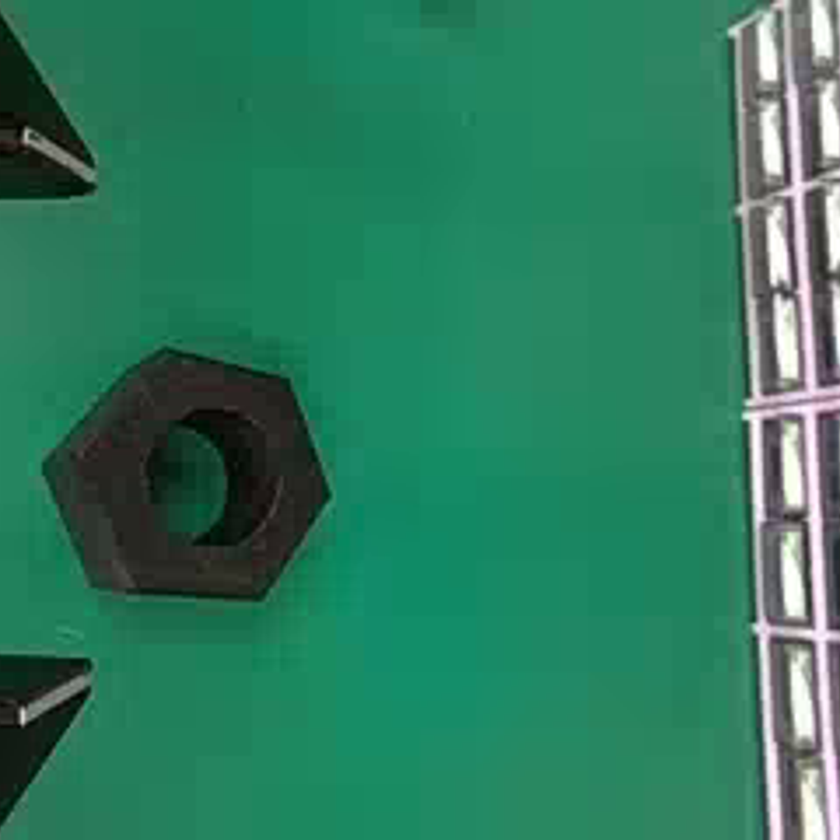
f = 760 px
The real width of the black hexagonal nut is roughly 3.9 inches.
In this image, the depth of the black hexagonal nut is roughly 9.8 inches.
